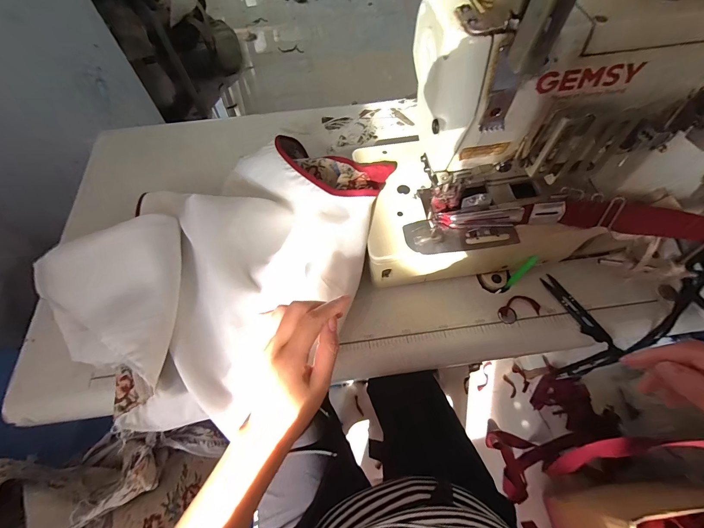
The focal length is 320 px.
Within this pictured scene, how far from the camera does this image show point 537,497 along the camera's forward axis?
2.960ft

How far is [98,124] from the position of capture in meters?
1.03

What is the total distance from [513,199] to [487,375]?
0.85 metres

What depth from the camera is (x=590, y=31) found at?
205 mm

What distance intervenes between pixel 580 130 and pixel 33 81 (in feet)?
4.27

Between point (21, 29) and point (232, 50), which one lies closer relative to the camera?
point (21, 29)

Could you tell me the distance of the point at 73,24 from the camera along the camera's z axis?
0.91 metres

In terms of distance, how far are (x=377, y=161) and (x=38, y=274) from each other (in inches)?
18.11

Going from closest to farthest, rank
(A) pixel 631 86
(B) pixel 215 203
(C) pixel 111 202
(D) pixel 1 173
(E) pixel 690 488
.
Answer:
1. (A) pixel 631 86
2. (B) pixel 215 203
3. (C) pixel 111 202
4. (E) pixel 690 488
5. (D) pixel 1 173

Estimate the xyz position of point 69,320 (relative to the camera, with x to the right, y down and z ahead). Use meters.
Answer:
(-0.363, 0.073, 0.405)

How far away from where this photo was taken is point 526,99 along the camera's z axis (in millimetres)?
234

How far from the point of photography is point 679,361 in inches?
9.51

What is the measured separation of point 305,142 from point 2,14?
0.86 m

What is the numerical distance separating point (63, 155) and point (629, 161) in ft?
4.71

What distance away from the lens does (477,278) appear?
0.46 metres

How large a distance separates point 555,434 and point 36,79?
1845 mm

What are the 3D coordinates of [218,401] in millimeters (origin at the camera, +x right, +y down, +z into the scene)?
(-161, 165, 380)

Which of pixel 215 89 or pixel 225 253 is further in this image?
pixel 215 89

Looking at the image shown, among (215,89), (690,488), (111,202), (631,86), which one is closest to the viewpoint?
(631,86)

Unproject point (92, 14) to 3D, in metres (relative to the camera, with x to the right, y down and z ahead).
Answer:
(-0.824, -0.794, 1.004)

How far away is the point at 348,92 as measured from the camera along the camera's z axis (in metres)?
1.90

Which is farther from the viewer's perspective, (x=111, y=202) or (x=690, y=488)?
(x=690, y=488)

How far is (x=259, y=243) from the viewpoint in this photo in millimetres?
427
